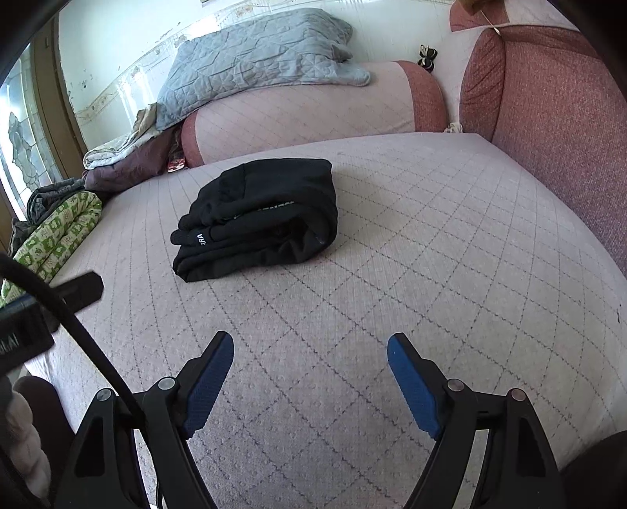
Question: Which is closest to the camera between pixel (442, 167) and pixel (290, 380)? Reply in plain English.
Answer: Pixel (290, 380) is nearer.

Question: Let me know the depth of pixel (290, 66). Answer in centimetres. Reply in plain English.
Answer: It's roughly 45.4 centimetres from the lens.

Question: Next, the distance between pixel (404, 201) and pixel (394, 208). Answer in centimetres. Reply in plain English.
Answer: It comes to 2.4 centimetres.

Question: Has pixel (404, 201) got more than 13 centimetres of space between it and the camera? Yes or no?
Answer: Yes

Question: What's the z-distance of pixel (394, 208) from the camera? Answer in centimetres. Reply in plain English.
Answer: Somewhere near 26.4 centimetres.

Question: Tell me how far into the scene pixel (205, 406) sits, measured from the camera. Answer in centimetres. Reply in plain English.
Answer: It's 7.3 centimetres away.

